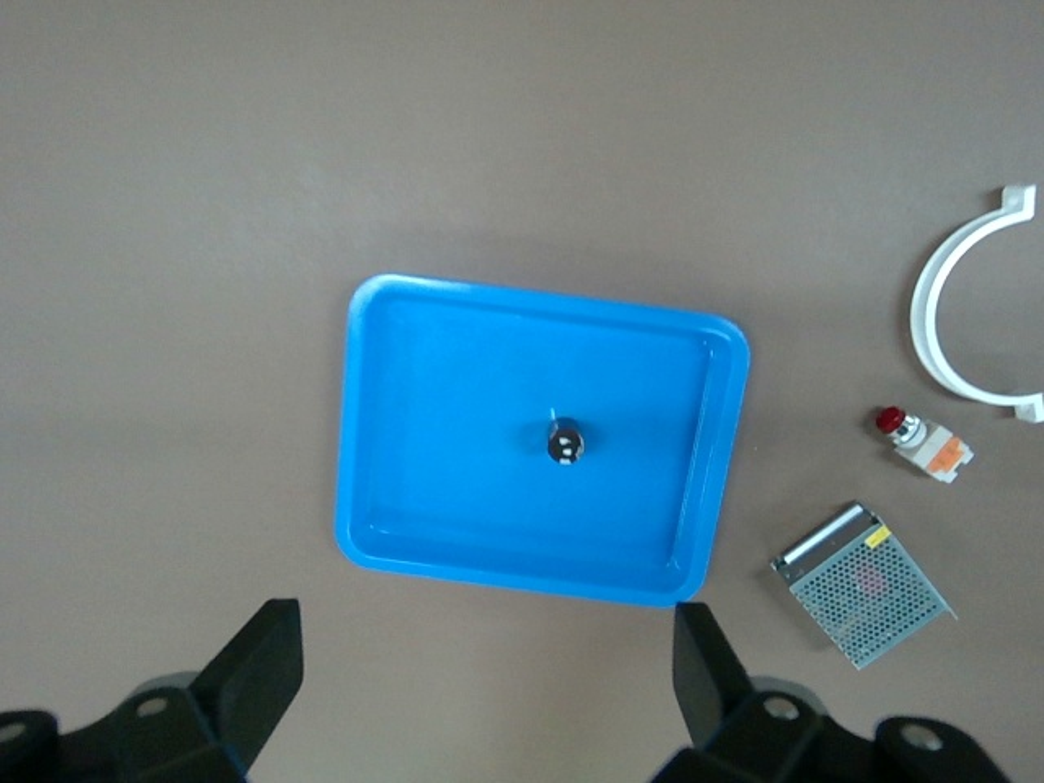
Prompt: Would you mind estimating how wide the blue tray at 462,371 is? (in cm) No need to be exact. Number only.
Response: 33

